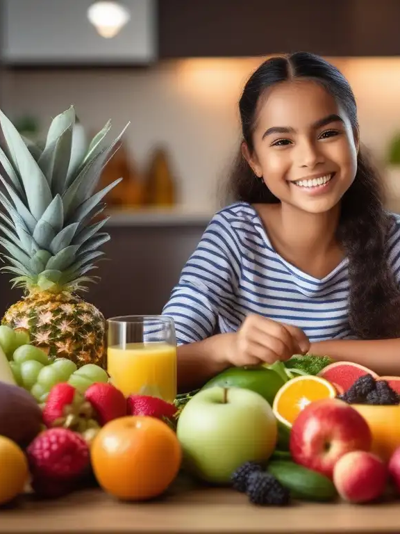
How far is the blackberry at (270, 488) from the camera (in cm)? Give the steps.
Edge pixels: (245, 492), (289, 492)
Actual span: about 4.6 cm
Span in the image = 289 - 245 = 44 px
Focal length: about 960 px
Depth = focal length * actual span / span in the image = 960 * 4.6 / 44 = 100.4 cm
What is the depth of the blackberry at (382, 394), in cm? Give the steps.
Edge pixels: (365, 399), (399, 399)
Actual span: about 4.2 cm
Span in the image = 399 - 365 = 34 px
Depth = focal length * actual span / span in the image = 960 * 4.2 / 34 = 118.6 cm
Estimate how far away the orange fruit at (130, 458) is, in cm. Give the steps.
Edge pixels: (90, 457), (181, 457)
Actual span: about 9.8 cm
Span in the image = 181 - 90 = 91 px
Depth = focal length * actual span / span in the image = 960 * 9.8 / 91 = 103.4 cm
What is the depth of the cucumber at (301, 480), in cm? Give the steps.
Edge pixels: (266, 467), (334, 497)
Actual span: about 8.0 cm
Span in the image = sqrt((334 - 266)^2 + (497 - 467)^2) = 74 px
Depth = focal length * actual span / span in the image = 960 * 8.0 / 74 = 103.8 cm
